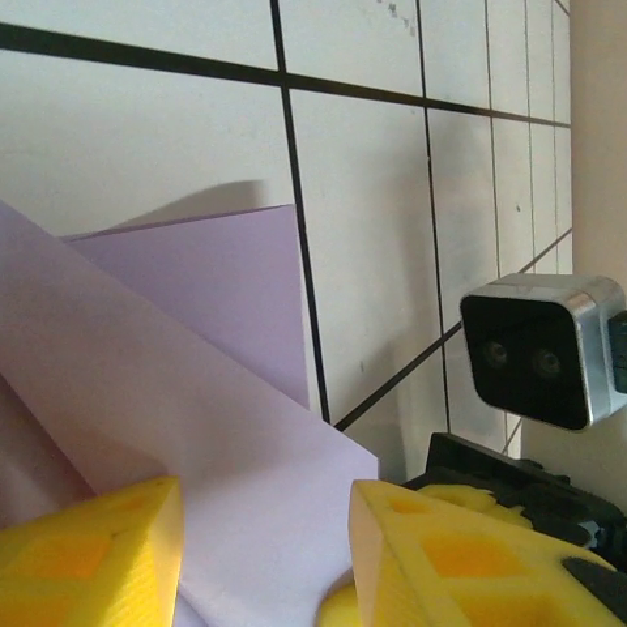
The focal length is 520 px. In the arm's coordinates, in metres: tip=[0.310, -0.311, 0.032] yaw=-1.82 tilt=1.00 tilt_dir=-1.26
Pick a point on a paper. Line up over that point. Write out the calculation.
Paper: pixel (132, 395)
Where the gripper would land: (219, 492)
Offset right in the picture ≈ -0.018 m
Offset up in the picture ≈ 0.020 m
Picture right, in the arm's axes = (cos(yaw), sin(yaw)) = (cos(-1.82), sin(-1.82)) = (-0.247, -0.969)
Picture up, in the arm's axes = (-sin(yaw), cos(yaw)) = (0.969, -0.247)
Move = offset right × picture right + offset up × picture up = -0.018 × (-0.247, -0.969) + 0.020 × (0.969, -0.247) = (0.024, 0.013) m
New position = tip + move = (0.310, -0.311) + (0.024, 0.013) = (0.334, -0.298) m
Length of the move = √(0.024² + 0.013²) = 0.027 m
Lined up to begin with (within 0.02 m)? 0.027 ≥ 0.02, so no
